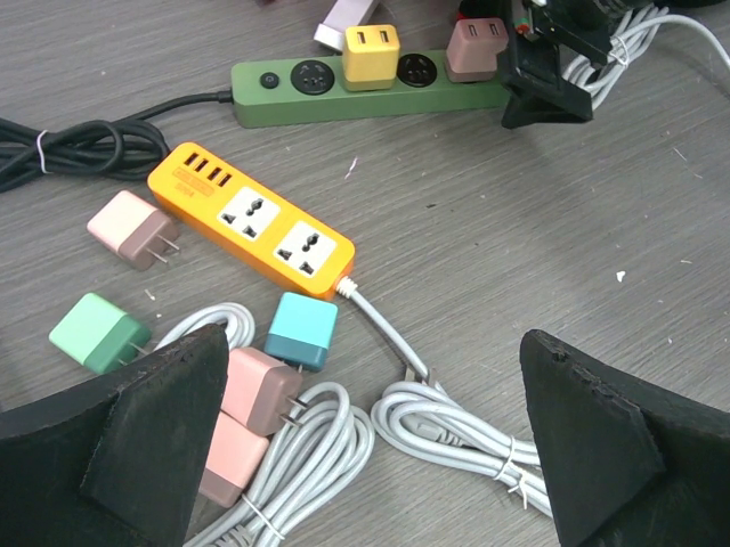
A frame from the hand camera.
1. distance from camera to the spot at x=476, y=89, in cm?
~42.8 cm
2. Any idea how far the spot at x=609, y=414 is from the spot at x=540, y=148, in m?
~0.394 m
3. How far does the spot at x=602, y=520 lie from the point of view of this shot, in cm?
~9.2 cm
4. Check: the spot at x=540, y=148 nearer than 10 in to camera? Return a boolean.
False
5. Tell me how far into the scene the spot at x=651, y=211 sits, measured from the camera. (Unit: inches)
~16.7 in
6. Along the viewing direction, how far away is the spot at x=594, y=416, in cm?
~9.5 cm
